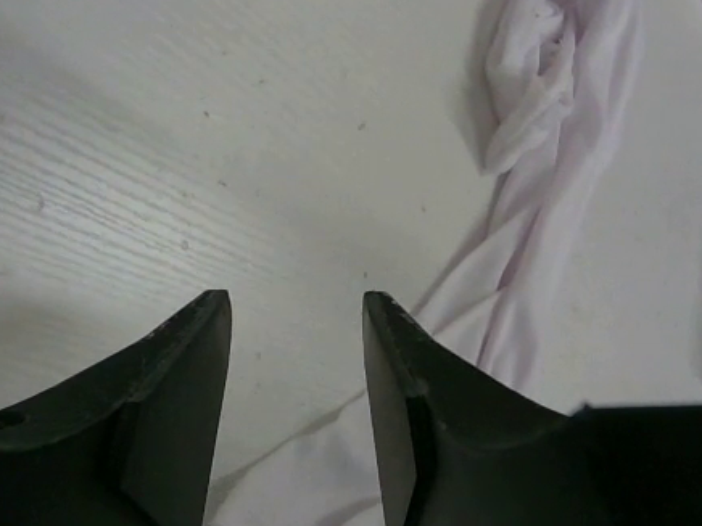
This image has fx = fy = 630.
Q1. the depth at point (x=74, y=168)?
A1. 18.1 cm

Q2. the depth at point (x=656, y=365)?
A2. 52.6 cm

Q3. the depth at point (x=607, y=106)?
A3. 36.6 cm

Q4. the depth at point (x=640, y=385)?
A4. 50.3 cm

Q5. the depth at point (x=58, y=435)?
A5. 6.6 cm

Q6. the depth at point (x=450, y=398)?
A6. 8.4 cm

